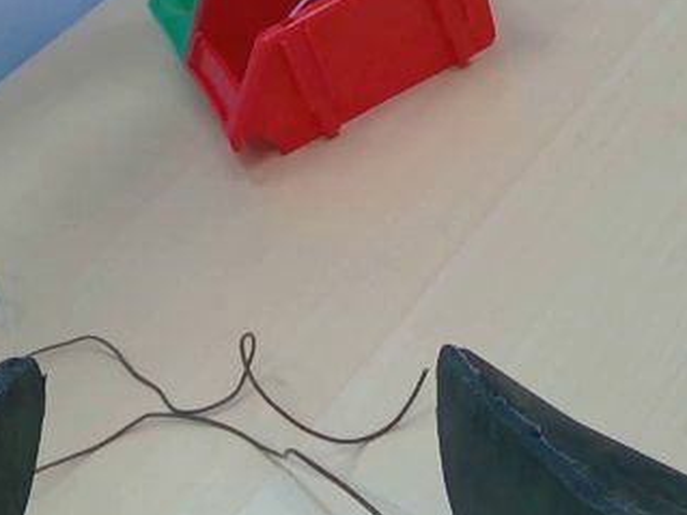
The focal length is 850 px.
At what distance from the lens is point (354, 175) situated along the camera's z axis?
1.526 ft

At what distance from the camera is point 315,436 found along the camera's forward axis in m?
0.35

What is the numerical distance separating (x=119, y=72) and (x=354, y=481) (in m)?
0.44

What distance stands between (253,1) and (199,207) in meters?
0.15

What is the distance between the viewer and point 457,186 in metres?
0.43

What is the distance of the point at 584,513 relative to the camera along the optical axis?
0.08 meters

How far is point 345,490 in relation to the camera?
32.5 centimetres

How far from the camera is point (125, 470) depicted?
36.6 centimetres

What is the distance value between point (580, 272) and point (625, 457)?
0.28m

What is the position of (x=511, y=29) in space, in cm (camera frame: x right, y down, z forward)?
(9.9, -13.6, 51.9)

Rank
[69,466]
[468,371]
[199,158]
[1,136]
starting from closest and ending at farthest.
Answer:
[468,371], [69,466], [199,158], [1,136]

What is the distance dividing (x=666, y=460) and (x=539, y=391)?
52 millimetres

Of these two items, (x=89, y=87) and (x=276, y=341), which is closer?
(x=276, y=341)

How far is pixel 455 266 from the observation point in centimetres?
39.2

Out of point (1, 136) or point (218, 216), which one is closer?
point (218, 216)

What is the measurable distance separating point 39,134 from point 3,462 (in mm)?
552

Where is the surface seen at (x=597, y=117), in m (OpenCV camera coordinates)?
(0.125, -0.070, 0.436)

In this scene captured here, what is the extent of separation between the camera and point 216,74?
51.0cm

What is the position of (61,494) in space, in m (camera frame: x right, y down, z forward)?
(-0.126, 0.106, 0.368)

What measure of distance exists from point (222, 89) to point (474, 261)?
0.659ft

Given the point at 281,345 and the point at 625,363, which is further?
the point at 281,345

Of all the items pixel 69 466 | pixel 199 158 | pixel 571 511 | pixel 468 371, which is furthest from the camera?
pixel 199 158

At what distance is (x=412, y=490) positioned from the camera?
12.44 inches
